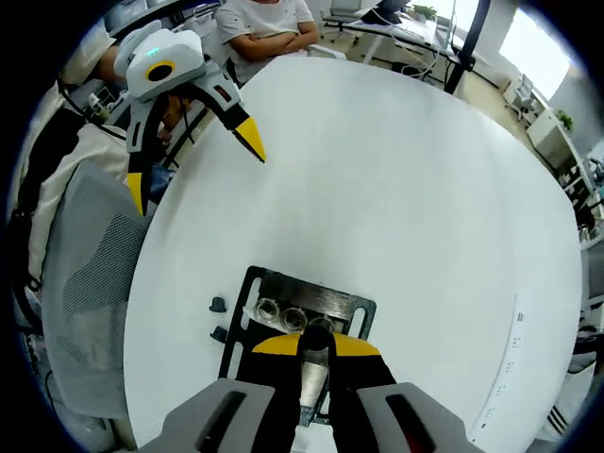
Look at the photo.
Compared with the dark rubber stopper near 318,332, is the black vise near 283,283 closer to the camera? No.
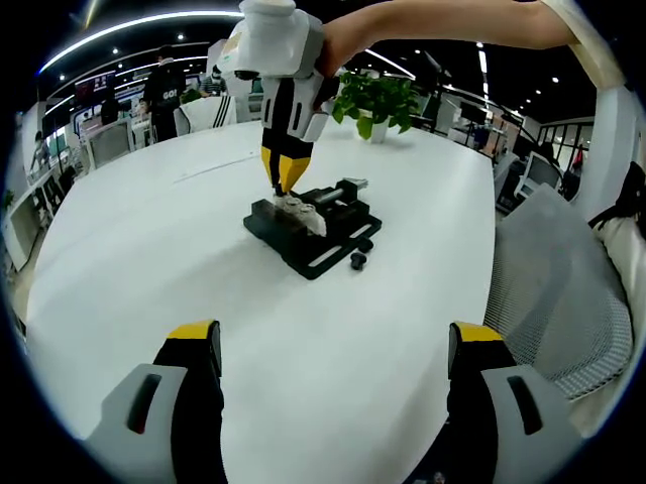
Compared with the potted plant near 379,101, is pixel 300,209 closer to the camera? Yes.
